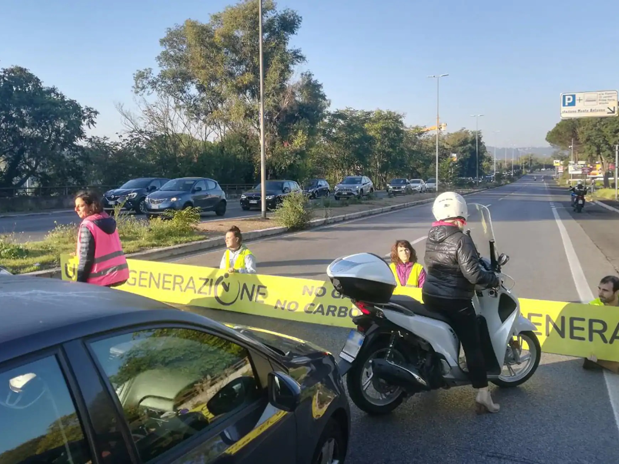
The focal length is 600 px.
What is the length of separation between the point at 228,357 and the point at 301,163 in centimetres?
4315

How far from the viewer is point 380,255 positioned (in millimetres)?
13777

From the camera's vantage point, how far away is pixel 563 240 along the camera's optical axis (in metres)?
17.3

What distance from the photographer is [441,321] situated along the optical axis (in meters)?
4.53

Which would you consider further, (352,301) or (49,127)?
(49,127)

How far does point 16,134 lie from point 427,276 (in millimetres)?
31333

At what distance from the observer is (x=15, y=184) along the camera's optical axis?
1255 inches

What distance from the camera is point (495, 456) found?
13.3 ft

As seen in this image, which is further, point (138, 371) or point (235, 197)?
point (235, 197)

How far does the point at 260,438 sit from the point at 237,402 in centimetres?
18

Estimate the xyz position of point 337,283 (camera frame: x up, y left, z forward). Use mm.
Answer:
(-374, -202, 4380)

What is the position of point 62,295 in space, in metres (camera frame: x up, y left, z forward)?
(-0.25, 0.98, 2.34)

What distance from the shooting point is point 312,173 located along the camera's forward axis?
5310 centimetres

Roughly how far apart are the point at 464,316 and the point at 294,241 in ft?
41.0

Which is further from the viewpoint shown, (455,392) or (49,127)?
(49,127)

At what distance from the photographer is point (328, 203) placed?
2893 centimetres

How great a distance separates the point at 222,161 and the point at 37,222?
22.9 meters

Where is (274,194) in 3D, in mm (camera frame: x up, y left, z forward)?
(1893, 1735, 29741)

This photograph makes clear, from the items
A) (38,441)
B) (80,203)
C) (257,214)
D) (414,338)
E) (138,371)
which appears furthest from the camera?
(257,214)

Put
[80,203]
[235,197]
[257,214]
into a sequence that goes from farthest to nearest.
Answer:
[235,197] > [257,214] > [80,203]

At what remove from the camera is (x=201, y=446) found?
7.61 feet

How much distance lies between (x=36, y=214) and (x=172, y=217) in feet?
46.7

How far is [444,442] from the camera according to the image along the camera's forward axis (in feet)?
13.9
